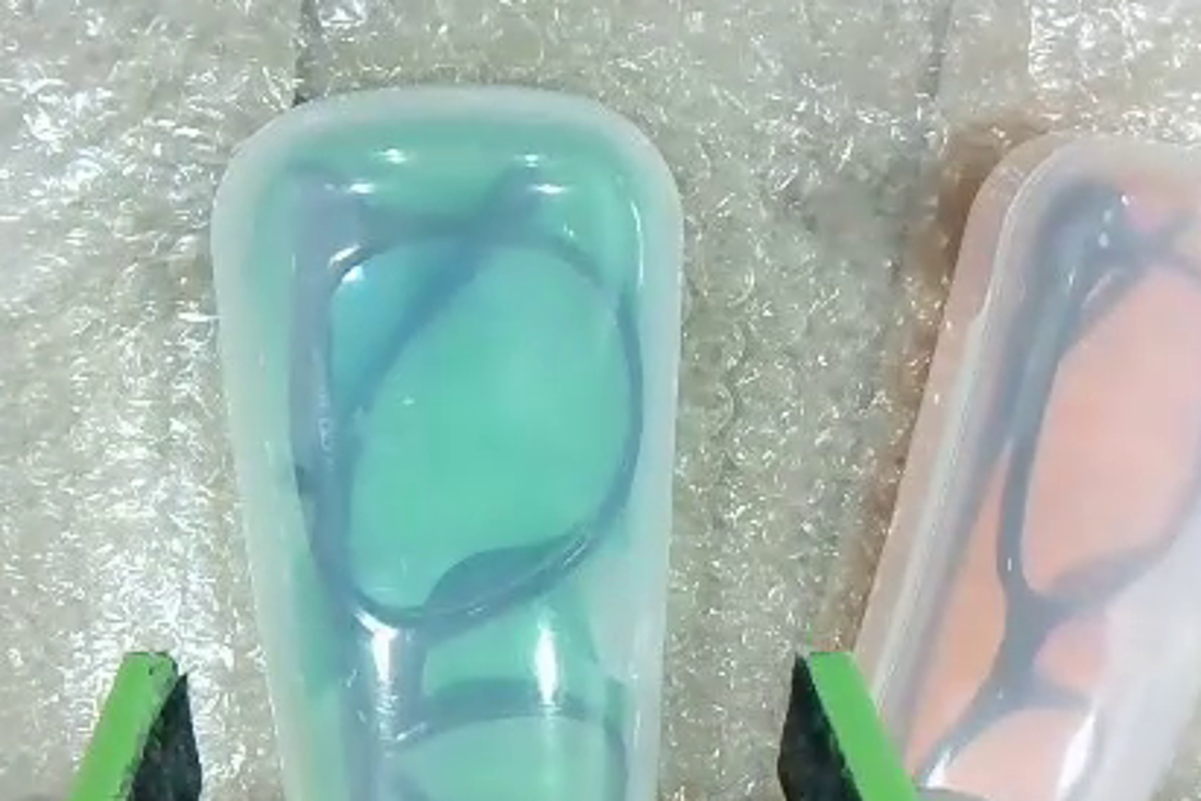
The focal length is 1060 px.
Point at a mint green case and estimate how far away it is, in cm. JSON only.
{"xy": [460, 545], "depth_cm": 14.6}
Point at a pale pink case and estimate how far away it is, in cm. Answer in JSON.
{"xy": [1103, 451], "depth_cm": 14.0}
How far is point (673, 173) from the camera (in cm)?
14.5
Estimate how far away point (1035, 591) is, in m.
0.145
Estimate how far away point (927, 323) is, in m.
0.155
